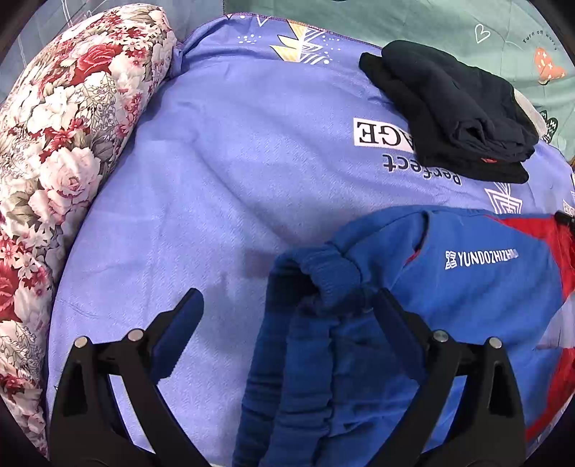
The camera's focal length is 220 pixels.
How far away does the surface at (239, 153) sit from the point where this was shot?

about 19.6 centimetres

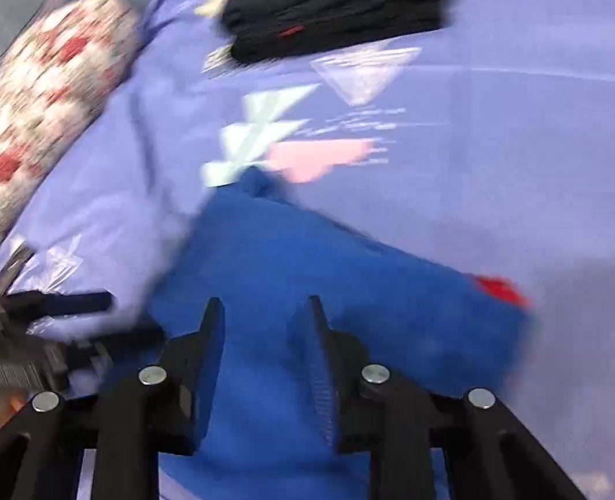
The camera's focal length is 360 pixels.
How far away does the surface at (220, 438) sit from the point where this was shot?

about 14.2 centimetres

